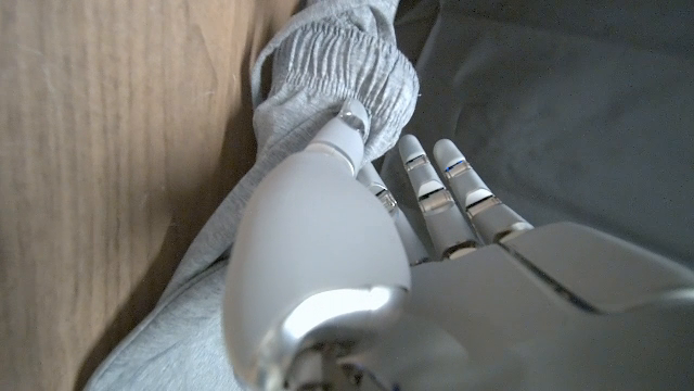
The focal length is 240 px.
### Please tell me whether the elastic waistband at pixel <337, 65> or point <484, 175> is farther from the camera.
The more distant is point <484, 175>.

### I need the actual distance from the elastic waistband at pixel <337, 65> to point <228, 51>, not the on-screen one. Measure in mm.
I get 64 millimeters.

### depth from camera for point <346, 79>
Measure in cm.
It's about 12.8 centimeters away.

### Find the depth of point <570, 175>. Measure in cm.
The camera is 34.4 centimeters from point <570, 175>.

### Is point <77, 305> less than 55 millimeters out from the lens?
No.

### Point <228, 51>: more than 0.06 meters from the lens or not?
Yes.

